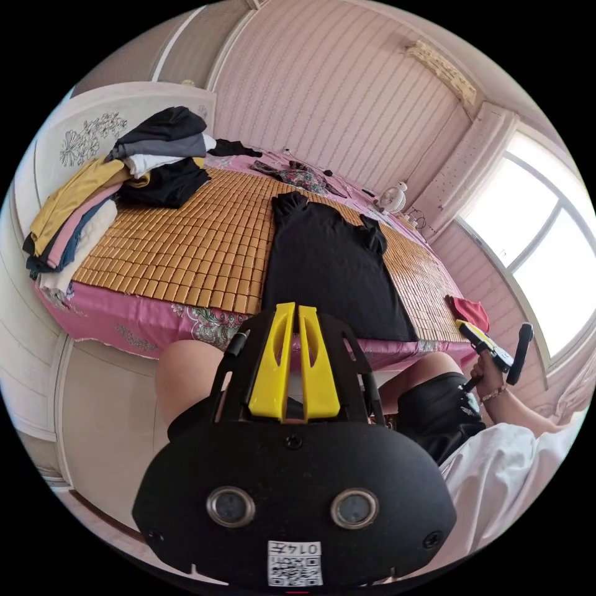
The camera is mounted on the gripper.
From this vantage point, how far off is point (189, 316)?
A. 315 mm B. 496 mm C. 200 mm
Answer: A. 315 mm
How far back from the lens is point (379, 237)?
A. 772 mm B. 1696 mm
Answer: A. 772 mm
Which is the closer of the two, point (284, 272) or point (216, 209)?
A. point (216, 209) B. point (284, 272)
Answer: B. point (284, 272)
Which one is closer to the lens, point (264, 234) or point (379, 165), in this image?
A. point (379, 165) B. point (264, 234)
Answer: B. point (264, 234)
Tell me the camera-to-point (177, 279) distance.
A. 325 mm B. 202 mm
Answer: A. 325 mm
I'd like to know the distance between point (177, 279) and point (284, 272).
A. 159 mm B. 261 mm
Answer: B. 261 mm
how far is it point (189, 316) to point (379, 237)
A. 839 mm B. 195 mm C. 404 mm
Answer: A. 839 mm
